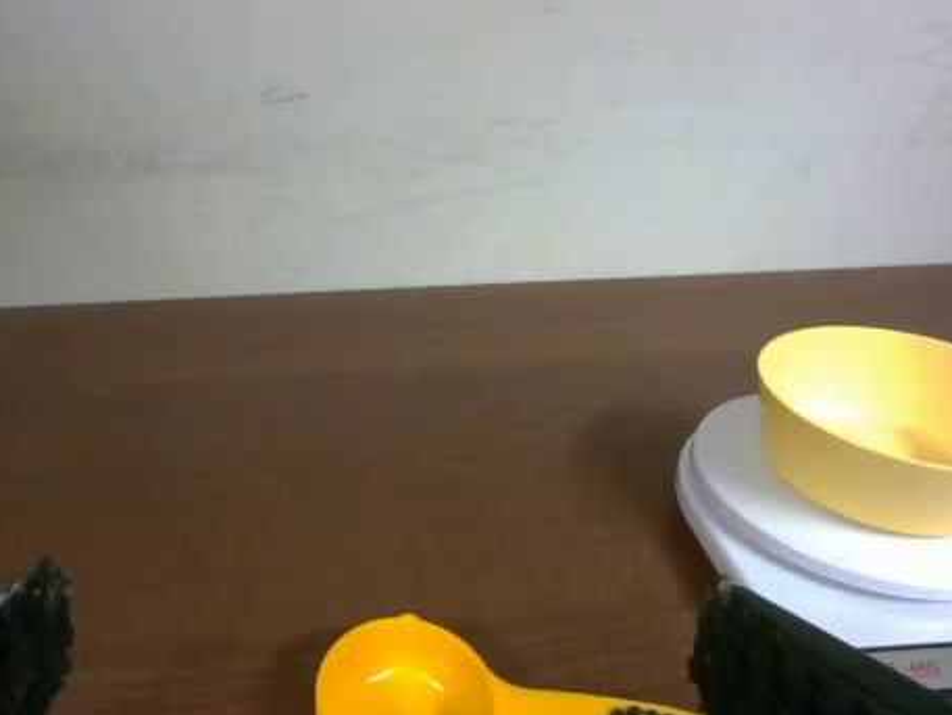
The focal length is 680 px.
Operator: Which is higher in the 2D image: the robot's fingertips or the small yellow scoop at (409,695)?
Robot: The robot's fingertips are higher in the 2D image.
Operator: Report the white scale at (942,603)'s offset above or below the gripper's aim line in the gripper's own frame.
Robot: The TCP, moving up or down in the end effector's frame to center on the white scale at (942,603), needs to go 13.0 cm down.
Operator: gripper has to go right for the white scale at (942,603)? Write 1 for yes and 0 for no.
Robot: 1
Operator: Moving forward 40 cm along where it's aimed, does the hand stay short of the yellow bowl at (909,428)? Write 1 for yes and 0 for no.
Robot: 0
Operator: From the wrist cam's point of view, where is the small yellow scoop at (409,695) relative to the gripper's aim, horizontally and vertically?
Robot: 0.6 cm to the right and 15.0 cm down, then it's aligned.
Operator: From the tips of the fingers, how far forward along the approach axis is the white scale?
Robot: 13.3 cm along the approach axis.
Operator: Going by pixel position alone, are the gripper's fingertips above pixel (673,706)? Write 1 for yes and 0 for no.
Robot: 1.
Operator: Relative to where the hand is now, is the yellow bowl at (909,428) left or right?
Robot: Right, I think.
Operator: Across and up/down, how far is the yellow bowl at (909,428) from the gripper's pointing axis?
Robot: The sideways and vertical offset from the gripper's axis to the yellow bowl at (909,428) is 26.2 cm to the right and 10.1 cm down.
